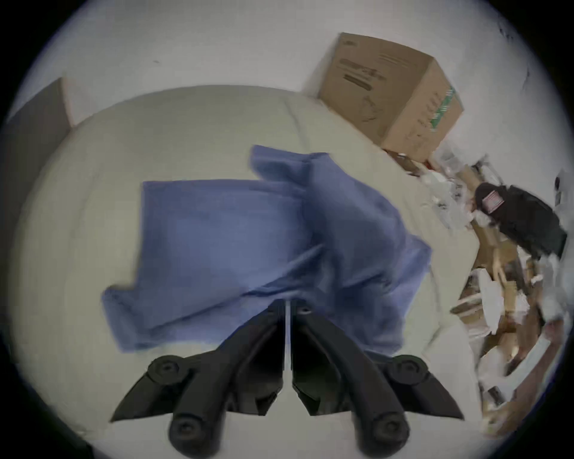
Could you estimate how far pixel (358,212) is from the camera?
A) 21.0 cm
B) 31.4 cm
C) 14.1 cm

A) 21.0 cm

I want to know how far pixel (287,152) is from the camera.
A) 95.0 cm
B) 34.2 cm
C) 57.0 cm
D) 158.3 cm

B) 34.2 cm

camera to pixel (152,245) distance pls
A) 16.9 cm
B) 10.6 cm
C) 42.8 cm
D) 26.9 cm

A) 16.9 cm

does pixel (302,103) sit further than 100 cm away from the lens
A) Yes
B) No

B) No

